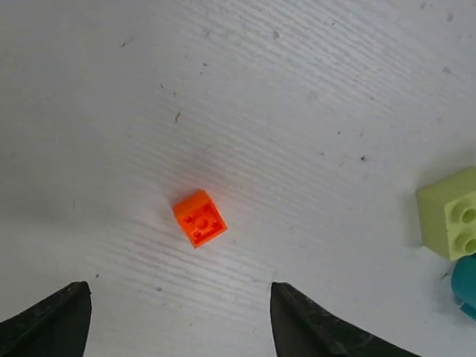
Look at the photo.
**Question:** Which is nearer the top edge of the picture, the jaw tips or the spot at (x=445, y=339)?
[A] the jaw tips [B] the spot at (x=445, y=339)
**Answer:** [A]

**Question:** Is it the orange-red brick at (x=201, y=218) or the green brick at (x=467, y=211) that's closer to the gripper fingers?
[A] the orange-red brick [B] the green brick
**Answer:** [A]

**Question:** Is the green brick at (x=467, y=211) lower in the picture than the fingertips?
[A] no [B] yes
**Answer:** [A]

